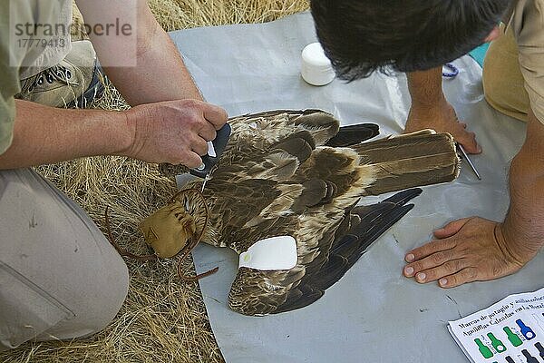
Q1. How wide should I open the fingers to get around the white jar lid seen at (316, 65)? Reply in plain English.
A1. It measures about 0.07 m.

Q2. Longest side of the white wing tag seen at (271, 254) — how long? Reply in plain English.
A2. Roughly 0.08 m at its longest.

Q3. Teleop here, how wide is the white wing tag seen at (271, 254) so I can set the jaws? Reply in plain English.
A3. That'd be about 0.05 m.

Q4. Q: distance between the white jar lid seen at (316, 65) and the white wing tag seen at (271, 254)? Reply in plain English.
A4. Around 0.37 m, point to point.

